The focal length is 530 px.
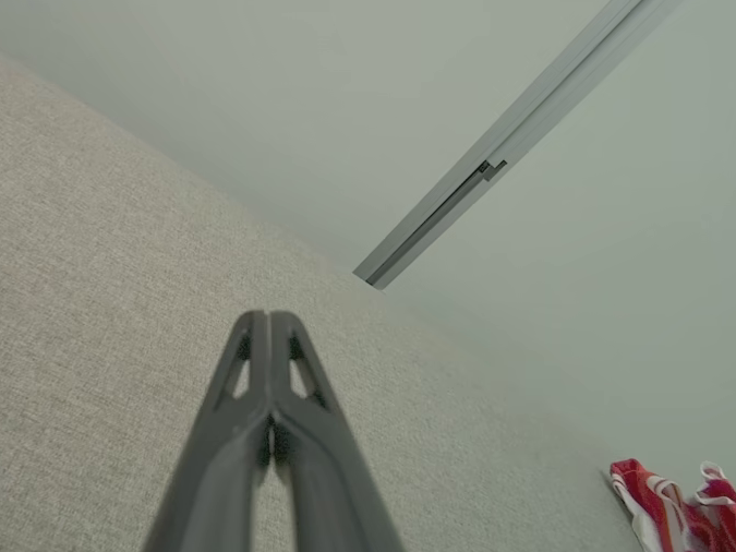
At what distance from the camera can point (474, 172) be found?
0.797 metres

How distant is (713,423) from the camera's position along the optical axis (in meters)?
1.120

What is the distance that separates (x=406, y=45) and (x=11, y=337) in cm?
60.3

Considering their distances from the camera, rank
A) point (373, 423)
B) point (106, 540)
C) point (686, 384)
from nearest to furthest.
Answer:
point (106, 540) < point (373, 423) < point (686, 384)

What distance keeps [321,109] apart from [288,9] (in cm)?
12.7

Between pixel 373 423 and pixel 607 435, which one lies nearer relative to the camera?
pixel 373 423

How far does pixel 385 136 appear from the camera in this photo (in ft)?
2.423

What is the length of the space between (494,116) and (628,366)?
54.4 cm

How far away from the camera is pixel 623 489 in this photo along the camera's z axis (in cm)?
53.4

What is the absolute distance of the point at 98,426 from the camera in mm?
199

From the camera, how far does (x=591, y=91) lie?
2.467 feet

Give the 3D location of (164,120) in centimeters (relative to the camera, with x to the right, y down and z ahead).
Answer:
(-26.8, -20.7, 67.8)

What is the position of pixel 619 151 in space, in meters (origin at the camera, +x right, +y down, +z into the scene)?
(0.344, -0.172, 0.800)

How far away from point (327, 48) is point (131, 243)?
1.515 ft

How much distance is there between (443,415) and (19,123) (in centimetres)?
35.2

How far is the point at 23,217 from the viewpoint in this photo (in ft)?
0.826

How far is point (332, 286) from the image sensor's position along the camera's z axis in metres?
0.439

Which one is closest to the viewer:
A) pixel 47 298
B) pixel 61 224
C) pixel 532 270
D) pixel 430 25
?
pixel 47 298

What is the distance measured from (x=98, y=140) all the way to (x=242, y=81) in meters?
0.331

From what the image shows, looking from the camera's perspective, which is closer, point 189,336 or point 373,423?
point 189,336

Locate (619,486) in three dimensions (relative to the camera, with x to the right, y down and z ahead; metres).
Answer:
(0.236, 0.200, 0.537)

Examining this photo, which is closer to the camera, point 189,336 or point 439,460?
point 189,336

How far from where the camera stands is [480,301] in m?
0.914
